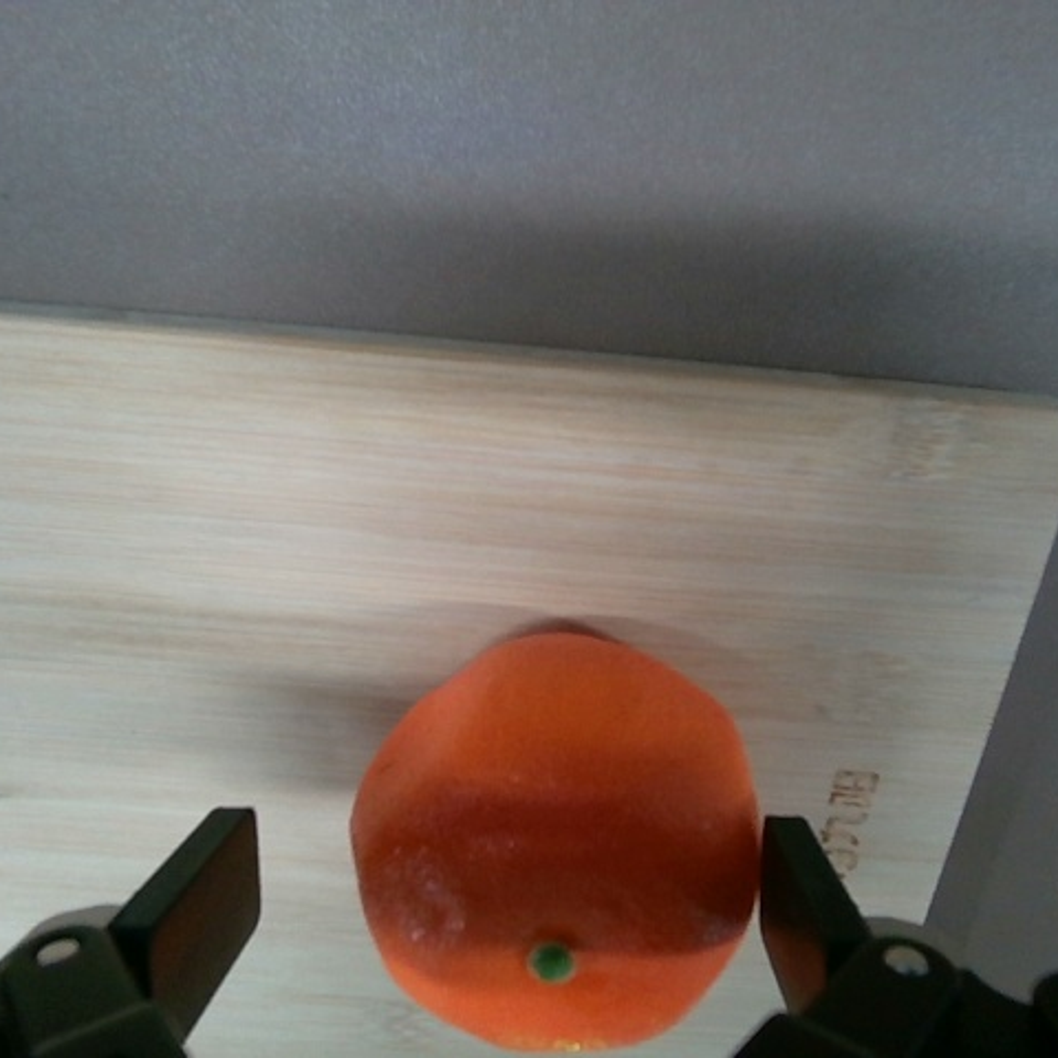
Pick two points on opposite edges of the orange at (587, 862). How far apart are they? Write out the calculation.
Physical size ≈ 7.1 cm
Opposite edges: (386, 738), (733, 952)
Size in pixels = √((733 − 386)² + (952 − 738)²) = 408 px
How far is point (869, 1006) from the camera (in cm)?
9.6
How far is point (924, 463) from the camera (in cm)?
16.3
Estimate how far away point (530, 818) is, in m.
0.134
